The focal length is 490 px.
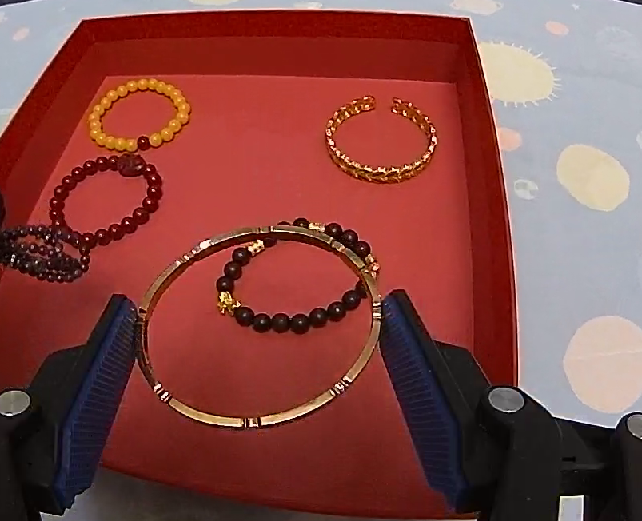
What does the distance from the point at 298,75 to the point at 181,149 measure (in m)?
0.086

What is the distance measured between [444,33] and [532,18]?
0.130 m

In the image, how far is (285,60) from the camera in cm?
27.8

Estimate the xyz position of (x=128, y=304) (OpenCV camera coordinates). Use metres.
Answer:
(-0.045, 0.011, 0.111)

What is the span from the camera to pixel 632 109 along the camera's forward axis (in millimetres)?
270

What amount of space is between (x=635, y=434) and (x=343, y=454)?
0.128 metres

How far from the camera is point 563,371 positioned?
0.195 m

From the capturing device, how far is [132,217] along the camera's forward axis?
236 millimetres

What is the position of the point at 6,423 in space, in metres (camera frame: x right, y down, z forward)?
(-0.050, 0.029, 0.067)

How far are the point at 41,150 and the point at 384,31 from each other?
0.207 metres

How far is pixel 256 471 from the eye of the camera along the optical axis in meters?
0.181

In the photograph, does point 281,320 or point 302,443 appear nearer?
point 302,443

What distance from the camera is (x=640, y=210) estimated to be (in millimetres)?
232

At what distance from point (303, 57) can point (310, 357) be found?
175 millimetres

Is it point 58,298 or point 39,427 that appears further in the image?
point 58,298

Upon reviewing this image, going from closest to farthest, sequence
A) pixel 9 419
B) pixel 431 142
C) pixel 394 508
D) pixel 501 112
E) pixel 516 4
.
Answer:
pixel 9 419, pixel 394 508, pixel 431 142, pixel 501 112, pixel 516 4

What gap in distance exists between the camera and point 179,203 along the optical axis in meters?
0.246

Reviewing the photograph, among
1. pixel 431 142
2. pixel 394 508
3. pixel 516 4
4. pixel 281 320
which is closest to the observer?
pixel 394 508

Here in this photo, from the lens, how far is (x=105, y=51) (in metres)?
0.279

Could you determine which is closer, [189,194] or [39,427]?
[39,427]

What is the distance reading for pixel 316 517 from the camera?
17.2 centimetres

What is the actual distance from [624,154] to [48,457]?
304 millimetres

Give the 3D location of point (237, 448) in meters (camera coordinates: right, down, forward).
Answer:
(-0.031, 0.076, 0.185)
